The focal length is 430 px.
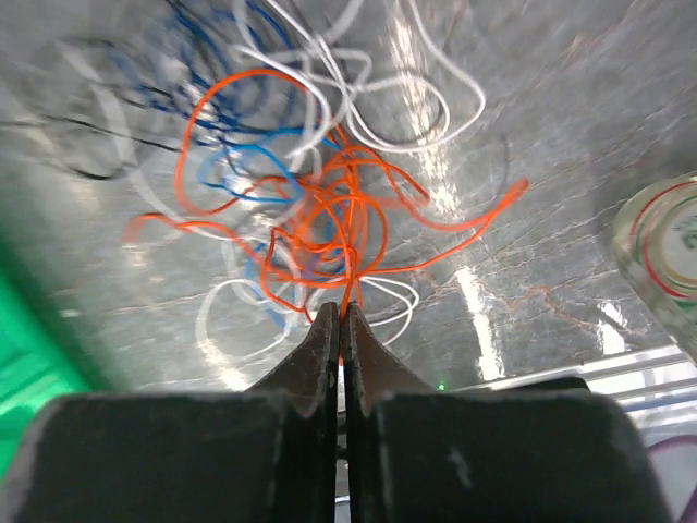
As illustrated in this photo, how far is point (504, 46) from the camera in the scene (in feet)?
0.592

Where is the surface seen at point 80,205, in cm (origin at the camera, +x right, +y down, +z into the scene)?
(-14.3, -3.0, 22.6)

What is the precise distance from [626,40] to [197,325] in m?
0.272

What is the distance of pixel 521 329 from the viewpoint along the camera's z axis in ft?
0.901

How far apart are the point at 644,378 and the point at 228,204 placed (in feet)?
1.005

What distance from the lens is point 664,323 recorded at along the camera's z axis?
0.184m

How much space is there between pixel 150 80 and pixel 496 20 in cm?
15.2

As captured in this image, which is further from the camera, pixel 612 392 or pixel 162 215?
pixel 612 392

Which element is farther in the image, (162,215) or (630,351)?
(630,351)

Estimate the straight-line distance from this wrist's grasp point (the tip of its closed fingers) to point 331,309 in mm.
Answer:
11

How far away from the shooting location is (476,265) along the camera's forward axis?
246mm

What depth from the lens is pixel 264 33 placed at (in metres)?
0.178

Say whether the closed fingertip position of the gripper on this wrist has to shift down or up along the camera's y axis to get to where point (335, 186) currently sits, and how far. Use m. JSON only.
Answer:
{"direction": "up", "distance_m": 0.057}

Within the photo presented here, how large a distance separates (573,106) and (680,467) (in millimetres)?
202

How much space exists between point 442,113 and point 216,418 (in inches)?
7.51

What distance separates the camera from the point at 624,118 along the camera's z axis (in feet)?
0.646

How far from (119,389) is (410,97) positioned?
287 millimetres

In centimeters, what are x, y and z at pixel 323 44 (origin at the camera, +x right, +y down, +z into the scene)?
(-1.0, -9.3, 18.1)

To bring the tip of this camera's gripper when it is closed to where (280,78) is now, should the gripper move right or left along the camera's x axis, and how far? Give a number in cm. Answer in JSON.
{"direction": "left", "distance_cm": 2.7}

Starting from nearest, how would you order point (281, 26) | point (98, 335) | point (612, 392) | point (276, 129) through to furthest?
point (281, 26) → point (276, 129) → point (98, 335) → point (612, 392)

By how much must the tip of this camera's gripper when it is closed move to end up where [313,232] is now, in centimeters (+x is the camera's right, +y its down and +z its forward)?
(-1.6, -3.4, 8.5)

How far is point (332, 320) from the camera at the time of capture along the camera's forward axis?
126 millimetres

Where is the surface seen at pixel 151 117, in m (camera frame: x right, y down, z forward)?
(-0.092, -0.068, 0.199)

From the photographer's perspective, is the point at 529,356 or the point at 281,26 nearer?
the point at 281,26

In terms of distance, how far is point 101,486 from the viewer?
0.097 ft

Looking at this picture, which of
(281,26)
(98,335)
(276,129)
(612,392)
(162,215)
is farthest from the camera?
(612,392)

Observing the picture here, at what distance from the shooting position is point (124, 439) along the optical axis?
0.104ft
